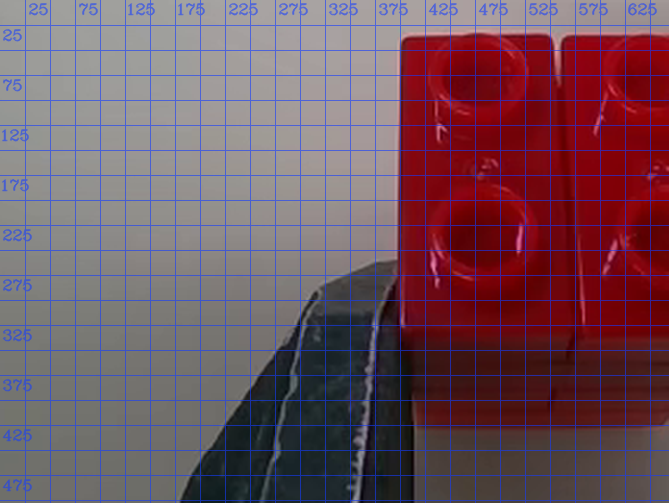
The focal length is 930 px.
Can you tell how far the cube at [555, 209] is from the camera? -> 0.080 m
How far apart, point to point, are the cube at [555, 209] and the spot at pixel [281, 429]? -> 0.031 m
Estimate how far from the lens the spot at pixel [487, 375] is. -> 0.085 m
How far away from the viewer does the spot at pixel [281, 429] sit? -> 0.069 m
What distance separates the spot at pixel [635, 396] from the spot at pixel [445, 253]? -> 0.027 m
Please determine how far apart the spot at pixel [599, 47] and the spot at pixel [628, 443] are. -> 0.042 m
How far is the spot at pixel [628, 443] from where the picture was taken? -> 0.097 m
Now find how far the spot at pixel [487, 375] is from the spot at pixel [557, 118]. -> 0.025 m
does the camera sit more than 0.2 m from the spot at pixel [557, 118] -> nope
